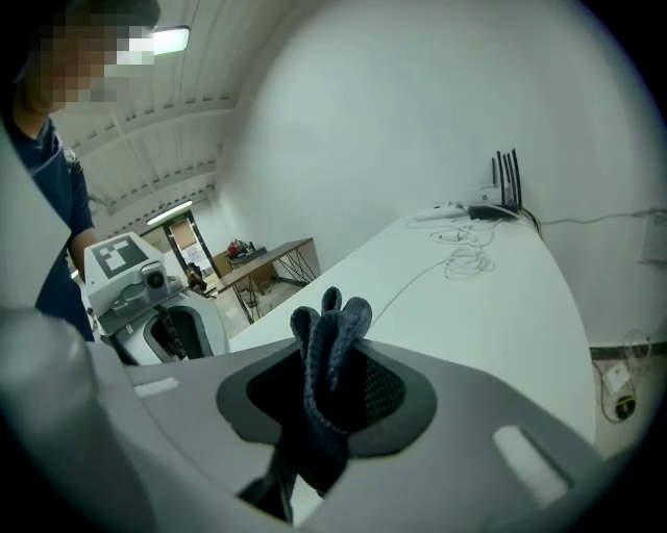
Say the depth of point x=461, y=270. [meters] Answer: 0.28 m.
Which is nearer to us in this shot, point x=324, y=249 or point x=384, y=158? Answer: Point x=384, y=158.
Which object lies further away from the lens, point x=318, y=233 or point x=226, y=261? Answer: Point x=226, y=261.
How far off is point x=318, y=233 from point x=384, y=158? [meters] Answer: 0.88 m.
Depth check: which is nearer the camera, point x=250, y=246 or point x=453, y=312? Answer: Point x=453, y=312.
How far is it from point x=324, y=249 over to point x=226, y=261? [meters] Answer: 3.09 m.
